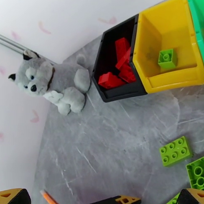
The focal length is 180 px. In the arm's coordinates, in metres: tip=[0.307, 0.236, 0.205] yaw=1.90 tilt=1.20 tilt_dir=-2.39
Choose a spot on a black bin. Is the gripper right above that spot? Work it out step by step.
Black bin: at (102, 59)
Going straight down, the gripper lands at: (201, 194)
Error right in the image: about -0.131 m
Error up in the image: about 0.314 m
Image right, in the arm's axes = (cos(yaw), sin(yaw)) = (cos(1.90), sin(1.90)) = (-0.323, 0.946)
Image up, in the arm's axes = (-sin(yaw), cos(yaw)) = (-0.946, -0.323)
Move = error right * image right + error up * image up = -0.131 * (-0.323, 0.946) + 0.314 * (-0.946, -0.323) = (-0.255, -0.225) m
Target = tip + move = (0.307, 0.236) + (-0.255, -0.225) = (0.052, 0.011) m
Length of the move = sqrt((-0.255)^2 + (-0.225)^2) = 0.340 m
Lined up (within 0.02 m)? 0.340 >= 0.02, so no
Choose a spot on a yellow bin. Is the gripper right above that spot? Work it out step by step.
Yellow bin: at (173, 81)
Going straight down, the gripper lands at: (201, 194)
Error right in the image: about 0.004 m
Error up in the image: about 0.181 m
Image right, in the arm's axes = (cos(yaw), sin(yaw)) = (cos(1.90), sin(1.90)) = (-0.323, 0.946)
Image up, in the arm's axes = (-sin(yaw), cos(yaw)) = (-0.946, -0.323)
Move = error right * image right + error up * image up = 0.004 * (-0.323, 0.946) + 0.181 * (-0.946, -0.323) = (-0.173, -0.055) m
Target = tip + move = (0.307, 0.236) + (-0.173, -0.055) = (0.134, 0.181) m
Length of the move = sqrt((-0.173)^2 + (-0.055)^2) = 0.182 m
Lined up (within 0.02 m)? 0.182 >= 0.02, so no
